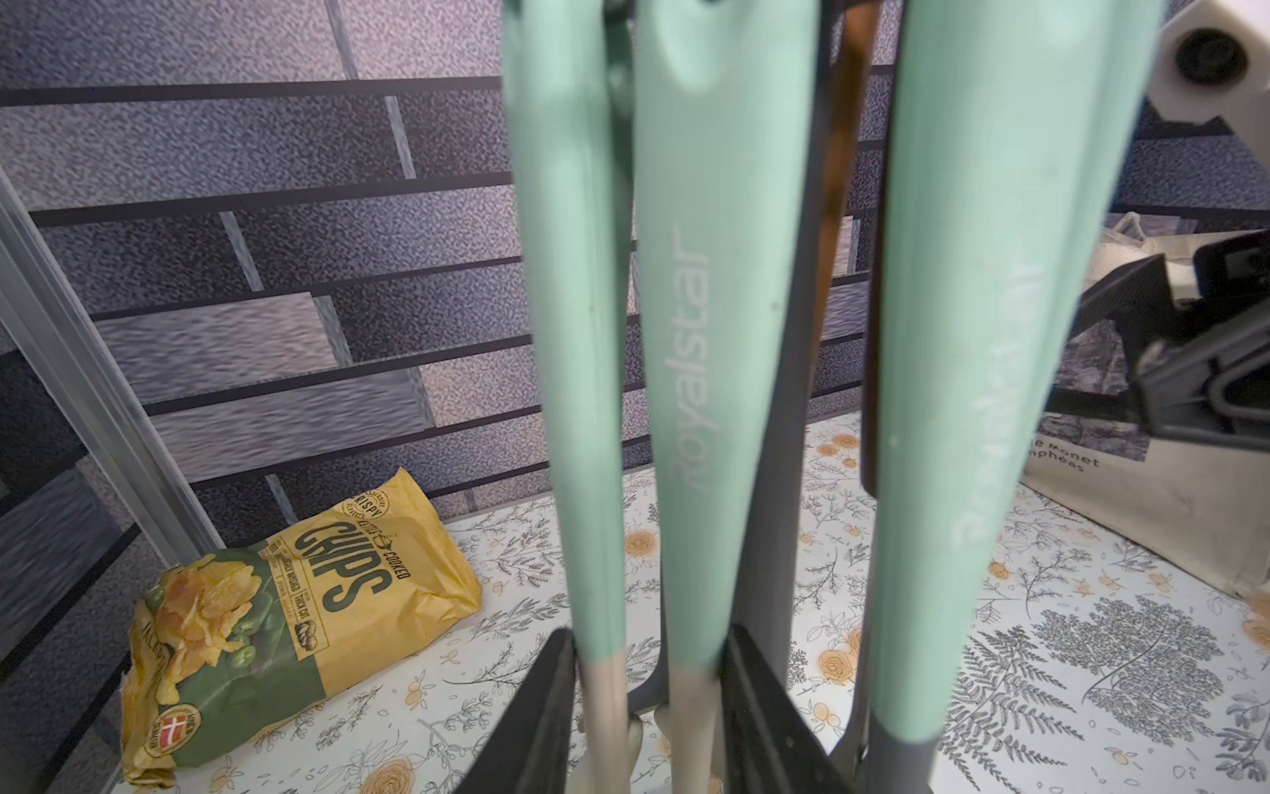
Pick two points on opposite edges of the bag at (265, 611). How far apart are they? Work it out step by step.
Real size ≈ 15.2 cm
Edge pixels: (231, 549), (314, 702)
Apparent size = √((314 − 231)² + (702 − 549)²) = 174 px
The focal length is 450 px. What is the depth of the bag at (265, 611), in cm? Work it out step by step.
Depth = focal length × real size / apparent size = 450 × 15.2 / 174 = 39.3 cm
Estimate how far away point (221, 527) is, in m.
0.533
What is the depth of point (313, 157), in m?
0.434
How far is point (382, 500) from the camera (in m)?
0.518
